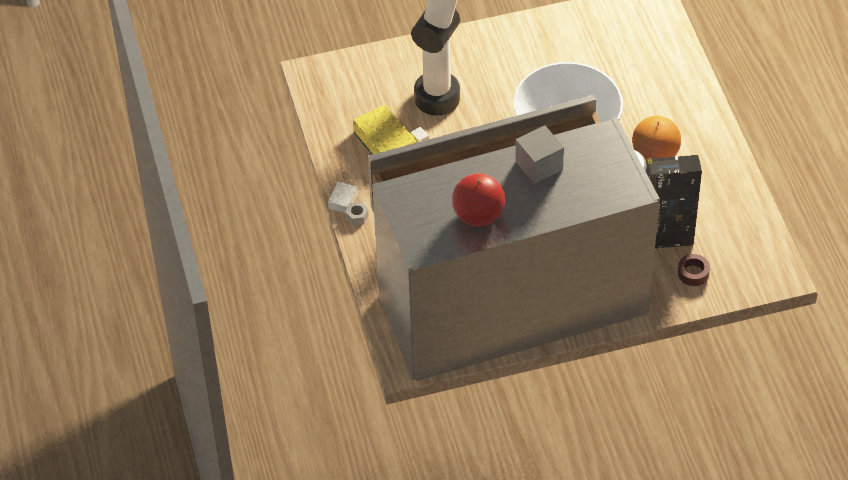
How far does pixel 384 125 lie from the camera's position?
3.907m

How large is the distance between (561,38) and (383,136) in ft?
1.274

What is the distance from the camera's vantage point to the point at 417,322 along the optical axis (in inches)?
138.37

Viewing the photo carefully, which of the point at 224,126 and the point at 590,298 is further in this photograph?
the point at 224,126

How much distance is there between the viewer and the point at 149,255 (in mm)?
4861

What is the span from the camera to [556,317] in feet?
11.893

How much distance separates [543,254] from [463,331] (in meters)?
0.184

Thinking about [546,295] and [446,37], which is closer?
[546,295]

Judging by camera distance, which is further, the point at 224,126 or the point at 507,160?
the point at 224,126

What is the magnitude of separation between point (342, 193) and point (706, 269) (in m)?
0.597

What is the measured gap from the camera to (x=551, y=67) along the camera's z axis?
3932mm

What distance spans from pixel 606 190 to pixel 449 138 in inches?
10.11

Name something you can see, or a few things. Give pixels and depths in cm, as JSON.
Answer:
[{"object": "nut", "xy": [354, 209], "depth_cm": 383.2}, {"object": "sponge", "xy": [381, 131], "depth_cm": 390.0}]

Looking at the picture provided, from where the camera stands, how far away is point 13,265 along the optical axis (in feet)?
15.919

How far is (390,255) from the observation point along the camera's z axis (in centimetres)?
352.6

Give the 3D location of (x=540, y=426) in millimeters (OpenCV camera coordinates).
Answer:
(225, 359, 4586)

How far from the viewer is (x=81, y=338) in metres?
4.735

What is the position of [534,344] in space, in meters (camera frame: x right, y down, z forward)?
(0.170, 0.161, 3.662)
